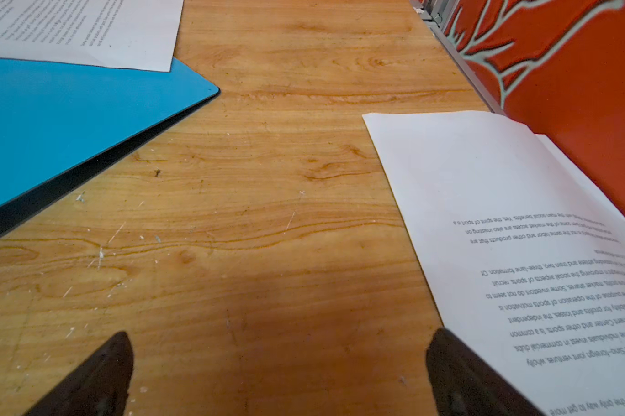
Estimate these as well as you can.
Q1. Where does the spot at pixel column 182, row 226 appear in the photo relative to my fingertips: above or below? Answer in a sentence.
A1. In the photo, the spot at pixel column 182, row 226 is above the fingertips.

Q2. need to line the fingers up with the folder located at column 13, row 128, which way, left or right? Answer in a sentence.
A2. To grasp the folder located at column 13, row 128, the jaws have to slide left.

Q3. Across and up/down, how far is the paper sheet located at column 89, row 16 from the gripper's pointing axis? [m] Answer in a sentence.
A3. The in-plane displacement from the gripper axis to the paper sheet located at column 89, row 16 amounts to 0.187 m to the left and 0.078 m up.

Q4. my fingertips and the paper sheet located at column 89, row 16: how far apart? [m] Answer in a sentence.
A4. From the fingertips, the distance to the paper sheet located at column 89, row 16 comes to 0.344 m.

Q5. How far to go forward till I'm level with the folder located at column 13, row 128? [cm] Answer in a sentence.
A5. Along the gripper's pointing direction, the folder located at column 13, row 128 lies ahead of the fingertips by 13.0 cm.

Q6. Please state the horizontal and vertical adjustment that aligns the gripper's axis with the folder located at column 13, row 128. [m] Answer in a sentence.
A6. The sideways and vertical offset from the gripper's axis to the folder located at column 13, row 128 is 0.172 m to the left and 0.020 m up.

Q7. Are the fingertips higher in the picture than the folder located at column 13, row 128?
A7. No.

